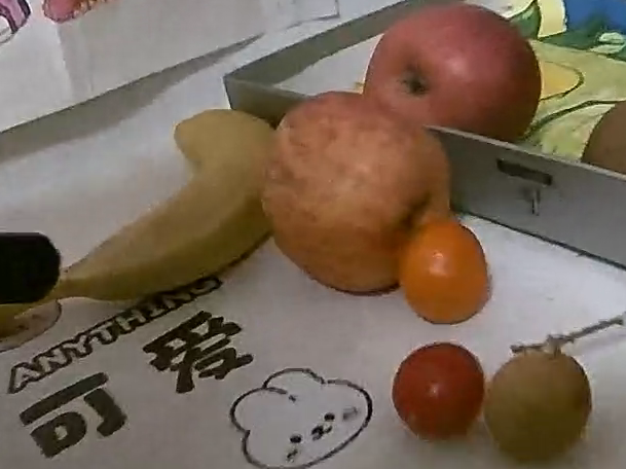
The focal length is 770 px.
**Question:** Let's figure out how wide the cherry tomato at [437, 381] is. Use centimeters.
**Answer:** 2.4 cm.

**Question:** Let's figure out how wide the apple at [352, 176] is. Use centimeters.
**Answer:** 5.4 cm.

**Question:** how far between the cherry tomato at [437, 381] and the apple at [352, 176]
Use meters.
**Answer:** 0.070 m.

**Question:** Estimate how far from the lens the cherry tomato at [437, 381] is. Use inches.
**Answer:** 7.8 in.

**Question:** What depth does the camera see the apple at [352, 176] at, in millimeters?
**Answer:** 230 mm.

